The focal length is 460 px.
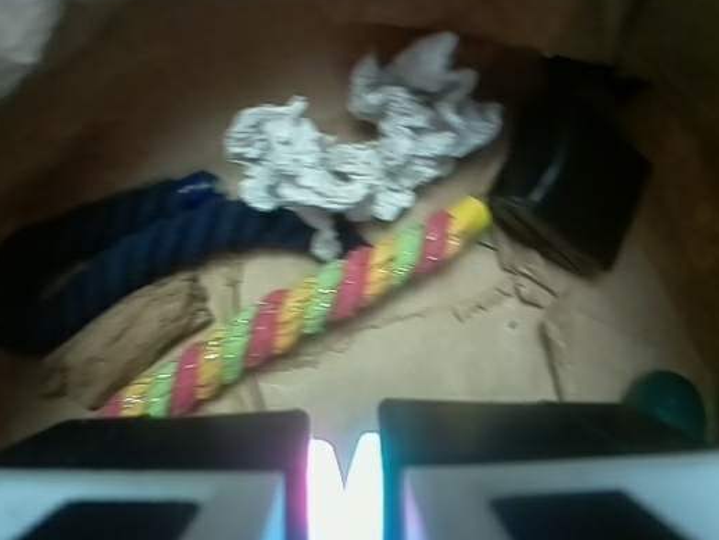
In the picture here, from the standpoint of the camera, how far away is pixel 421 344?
0.549 ft

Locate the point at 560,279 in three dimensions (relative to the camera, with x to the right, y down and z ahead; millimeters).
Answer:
(74, 4, 172)

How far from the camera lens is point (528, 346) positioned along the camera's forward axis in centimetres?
16.9

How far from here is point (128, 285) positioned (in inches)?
5.82

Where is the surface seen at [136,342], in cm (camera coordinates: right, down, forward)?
(-7.4, 2.4, 14.7)

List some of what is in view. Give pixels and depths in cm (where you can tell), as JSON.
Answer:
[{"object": "dark navy rope", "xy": [139, 254]}, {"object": "black box", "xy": [571, 185], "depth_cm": 14.7}, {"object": "multicolored rope", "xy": [307, 303]}]

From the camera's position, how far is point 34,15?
0.08m

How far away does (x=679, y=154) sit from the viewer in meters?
0.15

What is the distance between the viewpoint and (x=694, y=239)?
0.536 feet

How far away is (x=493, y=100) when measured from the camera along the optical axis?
0.16m

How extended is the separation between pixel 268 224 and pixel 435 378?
0.263 ft

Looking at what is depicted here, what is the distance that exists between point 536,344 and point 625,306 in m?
0.04

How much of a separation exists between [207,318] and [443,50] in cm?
11.4

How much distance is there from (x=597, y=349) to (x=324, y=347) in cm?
10.0

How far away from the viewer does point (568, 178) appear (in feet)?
0.48
